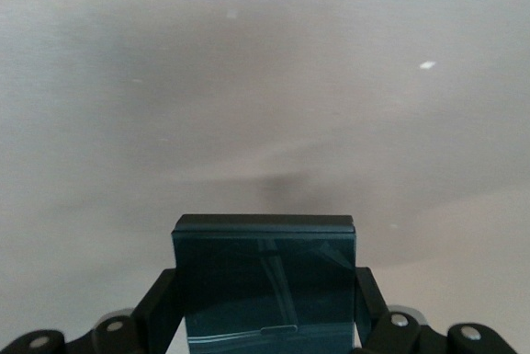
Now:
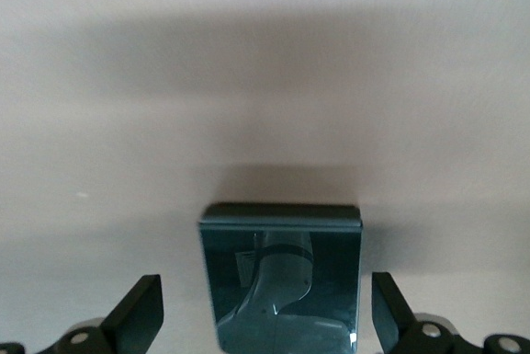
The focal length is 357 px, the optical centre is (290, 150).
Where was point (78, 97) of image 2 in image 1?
out of view
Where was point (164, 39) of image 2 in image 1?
out of view
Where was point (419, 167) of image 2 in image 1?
out of view
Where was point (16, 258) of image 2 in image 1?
[492, 271]
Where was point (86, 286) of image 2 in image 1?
out of view
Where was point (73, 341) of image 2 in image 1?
on the gripper
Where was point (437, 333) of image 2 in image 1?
on the gripper
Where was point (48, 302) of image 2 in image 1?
[503, 301]
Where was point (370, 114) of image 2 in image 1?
out of view
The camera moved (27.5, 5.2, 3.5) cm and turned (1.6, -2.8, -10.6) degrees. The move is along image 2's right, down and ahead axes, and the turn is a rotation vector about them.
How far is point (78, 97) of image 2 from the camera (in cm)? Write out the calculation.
In image 1: out of view, so can't triangulate
Estimated depth ≈ 15.1 cm
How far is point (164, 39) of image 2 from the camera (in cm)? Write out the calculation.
In image 1: out of view, so can't triangulate
Estimated depth ≈ 13.9 cm
